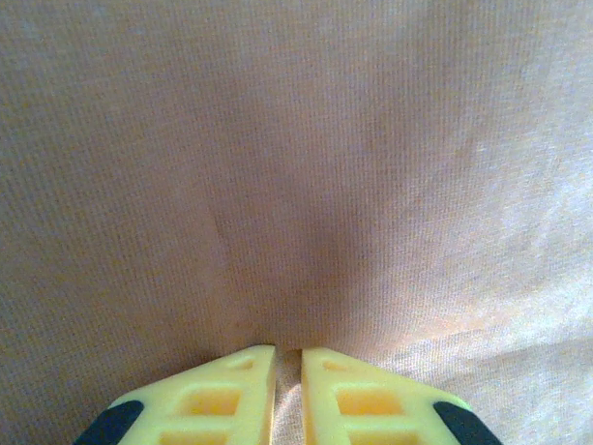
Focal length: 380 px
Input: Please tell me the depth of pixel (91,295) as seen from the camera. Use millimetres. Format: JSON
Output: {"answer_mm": 68}
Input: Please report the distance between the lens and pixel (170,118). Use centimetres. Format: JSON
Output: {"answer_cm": 6.2}
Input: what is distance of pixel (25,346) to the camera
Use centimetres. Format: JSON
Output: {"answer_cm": 6.7}
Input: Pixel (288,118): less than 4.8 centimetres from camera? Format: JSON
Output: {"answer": false}
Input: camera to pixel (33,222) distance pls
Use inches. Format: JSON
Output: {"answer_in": 2.4}
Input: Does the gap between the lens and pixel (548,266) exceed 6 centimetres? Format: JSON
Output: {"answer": true}
